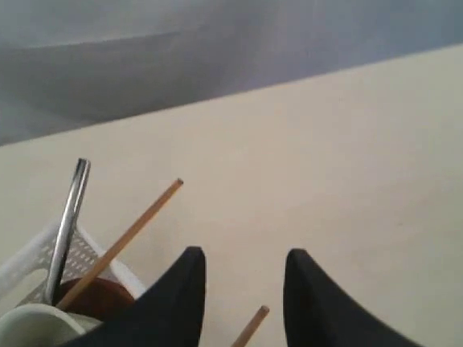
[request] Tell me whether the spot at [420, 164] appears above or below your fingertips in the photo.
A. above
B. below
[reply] A
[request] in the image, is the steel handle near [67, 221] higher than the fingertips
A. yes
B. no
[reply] A
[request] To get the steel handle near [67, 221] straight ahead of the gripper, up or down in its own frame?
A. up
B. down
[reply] B
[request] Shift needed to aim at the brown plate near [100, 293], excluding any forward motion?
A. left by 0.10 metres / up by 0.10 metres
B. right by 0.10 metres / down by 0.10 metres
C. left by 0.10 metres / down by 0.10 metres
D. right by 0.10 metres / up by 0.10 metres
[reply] C
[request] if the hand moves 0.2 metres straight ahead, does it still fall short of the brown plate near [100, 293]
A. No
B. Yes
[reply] A
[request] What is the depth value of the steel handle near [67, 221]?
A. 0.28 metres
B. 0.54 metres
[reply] A
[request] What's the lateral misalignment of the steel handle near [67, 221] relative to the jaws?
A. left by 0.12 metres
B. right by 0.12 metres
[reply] A
